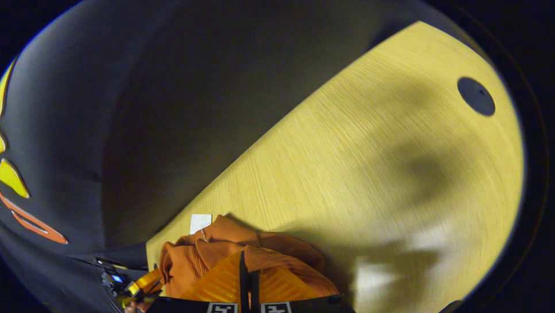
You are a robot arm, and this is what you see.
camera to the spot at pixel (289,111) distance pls 25.5 centimetres
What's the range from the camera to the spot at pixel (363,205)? 15.2 centimetres
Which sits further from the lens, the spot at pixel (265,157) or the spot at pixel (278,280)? the spot at pixel (265,157)
